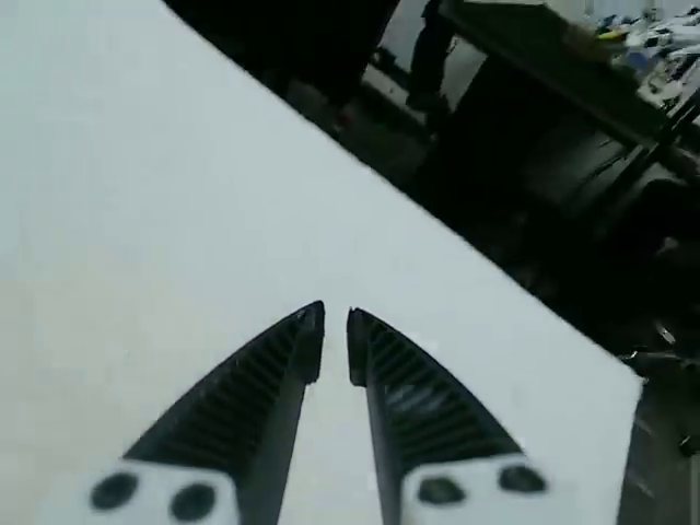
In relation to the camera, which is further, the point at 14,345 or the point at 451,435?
the point at 14,345

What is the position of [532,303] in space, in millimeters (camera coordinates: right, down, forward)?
(140, 33, 405)

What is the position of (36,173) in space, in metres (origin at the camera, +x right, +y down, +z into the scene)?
(-0.183, -0.051, 0.280)

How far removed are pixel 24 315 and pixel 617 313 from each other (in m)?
1.785

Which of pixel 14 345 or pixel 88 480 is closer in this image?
pixel 88 480

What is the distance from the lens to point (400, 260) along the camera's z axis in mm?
378

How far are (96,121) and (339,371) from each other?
0.756 ft

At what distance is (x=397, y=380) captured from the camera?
10.9 cm

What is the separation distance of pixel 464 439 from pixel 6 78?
37.8 cm

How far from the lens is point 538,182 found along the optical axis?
84.78 inches

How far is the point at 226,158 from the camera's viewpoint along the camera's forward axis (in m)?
0.363

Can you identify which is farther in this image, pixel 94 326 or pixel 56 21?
pixel 56 21

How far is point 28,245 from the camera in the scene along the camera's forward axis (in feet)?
0.806

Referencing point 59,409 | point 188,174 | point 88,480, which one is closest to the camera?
point 88,480

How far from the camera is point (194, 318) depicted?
0.848 feet

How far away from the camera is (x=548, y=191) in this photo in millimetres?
2146

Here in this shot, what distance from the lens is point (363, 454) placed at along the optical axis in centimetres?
24.8

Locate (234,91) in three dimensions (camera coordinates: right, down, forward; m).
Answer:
(-0.111, -0.150, 0.432)

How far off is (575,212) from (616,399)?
5.973 ft

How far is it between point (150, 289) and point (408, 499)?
8.62 inches

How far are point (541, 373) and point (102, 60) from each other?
0.404 m

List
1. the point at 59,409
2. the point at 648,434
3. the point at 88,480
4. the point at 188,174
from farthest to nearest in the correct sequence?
1. the point at 648,434
2. the point at 188,174
3. the point at 59,409
4. the point at 88,480

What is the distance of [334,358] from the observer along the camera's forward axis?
0.941 feet
